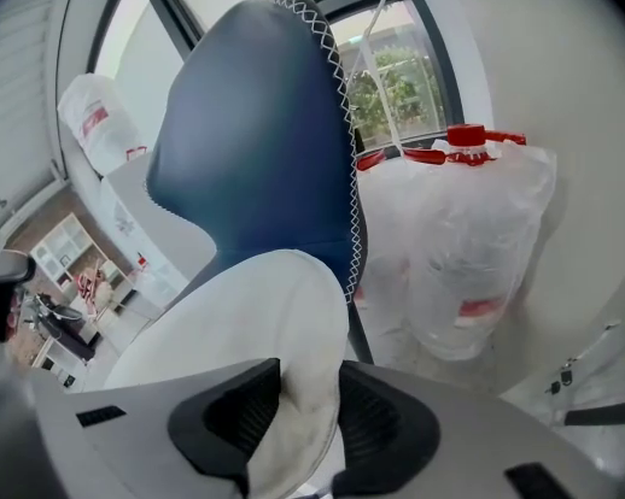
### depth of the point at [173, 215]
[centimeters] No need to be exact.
62 cm

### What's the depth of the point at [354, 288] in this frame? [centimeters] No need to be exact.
19 cm

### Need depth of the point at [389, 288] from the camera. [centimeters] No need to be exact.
46 cm

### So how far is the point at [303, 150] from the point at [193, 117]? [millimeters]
203 mm

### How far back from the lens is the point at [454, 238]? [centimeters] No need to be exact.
27 cm

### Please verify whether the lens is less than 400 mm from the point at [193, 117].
yep

